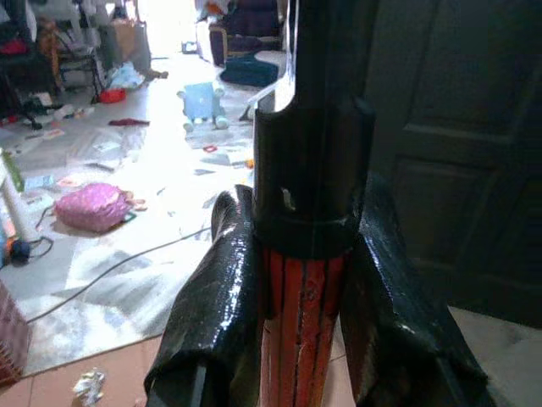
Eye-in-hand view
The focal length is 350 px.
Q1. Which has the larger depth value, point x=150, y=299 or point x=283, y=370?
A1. Farther: point x=150, y=299

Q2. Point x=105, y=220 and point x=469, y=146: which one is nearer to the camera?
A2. The closer one is point x=469, y=146.

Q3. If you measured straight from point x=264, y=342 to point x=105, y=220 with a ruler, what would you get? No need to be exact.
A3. It comes to 1505 mm.

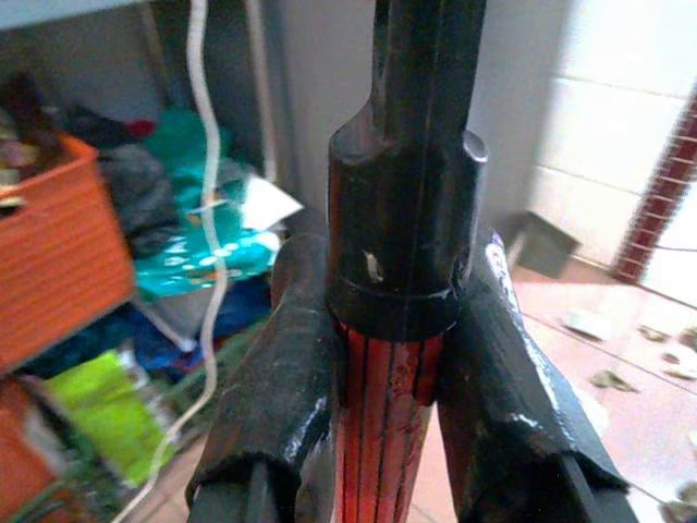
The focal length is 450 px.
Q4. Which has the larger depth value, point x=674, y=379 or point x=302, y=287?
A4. Farther: point x=674, y=379

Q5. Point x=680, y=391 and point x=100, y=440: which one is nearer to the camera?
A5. The closer one is point x=100, y=440.

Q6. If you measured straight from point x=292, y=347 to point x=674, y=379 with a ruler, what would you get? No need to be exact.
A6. It comes to 1236 mm.

